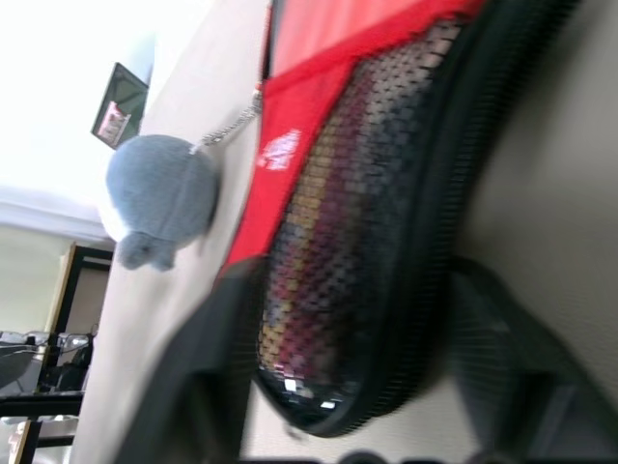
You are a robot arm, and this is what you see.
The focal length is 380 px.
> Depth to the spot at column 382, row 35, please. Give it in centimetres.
10.4 cm
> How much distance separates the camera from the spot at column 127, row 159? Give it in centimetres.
22.4 cm
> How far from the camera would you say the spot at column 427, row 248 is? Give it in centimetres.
8.7 cm
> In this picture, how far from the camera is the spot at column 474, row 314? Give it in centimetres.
7.7 cm
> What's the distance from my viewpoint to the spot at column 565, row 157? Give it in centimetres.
7.6 cm
